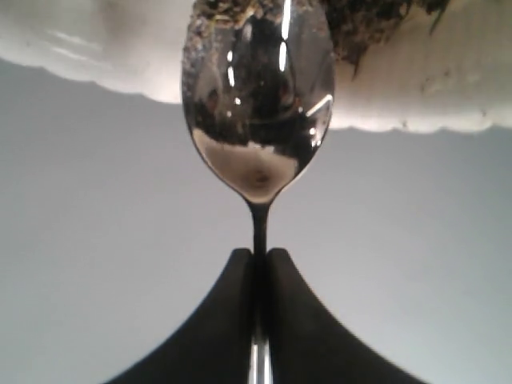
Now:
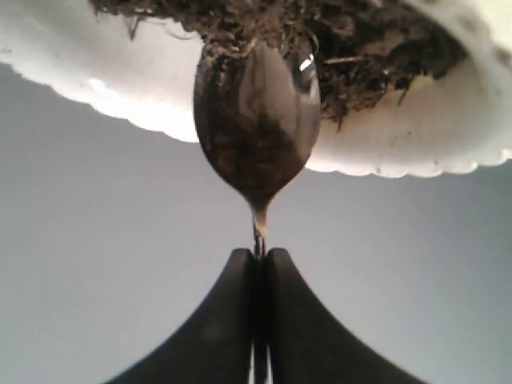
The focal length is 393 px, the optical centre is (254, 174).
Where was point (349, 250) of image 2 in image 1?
[403, 198]
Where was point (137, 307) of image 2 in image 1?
[191, 267]
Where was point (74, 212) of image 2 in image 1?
[120, 180]
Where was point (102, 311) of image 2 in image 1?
[158, 272]
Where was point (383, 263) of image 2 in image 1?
[441, 209]
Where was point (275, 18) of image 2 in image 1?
out of view
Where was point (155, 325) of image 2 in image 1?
[210, 282]
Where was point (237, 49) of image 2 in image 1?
moved
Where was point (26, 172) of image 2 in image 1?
[71, 144]
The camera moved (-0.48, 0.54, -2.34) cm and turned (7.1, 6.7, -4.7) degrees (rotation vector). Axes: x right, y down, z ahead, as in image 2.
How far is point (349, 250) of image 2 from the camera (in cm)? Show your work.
Same point in image 1: (403, 198)
Lens distortion: small
Corrected for the turn = (403, 198) rotated by (-7.1, -6.7, 4.7) degrees = (350, 256)
Shift in y = 256 - 250 = 6 px, too small to triangulate
Depth by eye ~ 63.5 cm
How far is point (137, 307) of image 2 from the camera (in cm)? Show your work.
Same point in image 1: (191, 267)
Lens distortion: small
Corrected for the turn = (191, 267) rotated by (-7.1, -6.7, 4.7) degrees = (129, 316)
Shift in y = 316 - 307 = 9 px, too small to triangulate
Depth by eye ~ 56.6 cm
